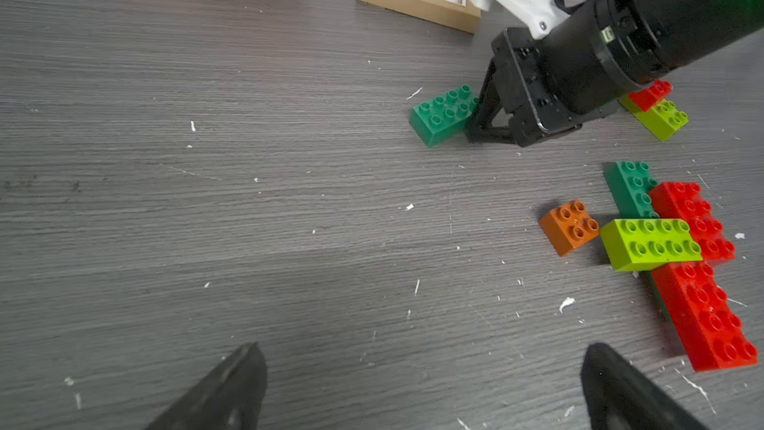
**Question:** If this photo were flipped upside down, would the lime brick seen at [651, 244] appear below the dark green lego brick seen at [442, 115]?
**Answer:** no

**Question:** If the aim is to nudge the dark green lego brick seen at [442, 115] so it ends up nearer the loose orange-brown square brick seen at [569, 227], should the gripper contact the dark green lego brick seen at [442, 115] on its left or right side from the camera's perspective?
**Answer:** left

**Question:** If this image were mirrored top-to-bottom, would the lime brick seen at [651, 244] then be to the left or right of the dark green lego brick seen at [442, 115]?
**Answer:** right

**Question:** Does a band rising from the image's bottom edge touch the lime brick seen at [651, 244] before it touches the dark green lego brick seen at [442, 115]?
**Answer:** yes

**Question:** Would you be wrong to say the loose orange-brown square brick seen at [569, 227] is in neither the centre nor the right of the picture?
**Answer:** yes

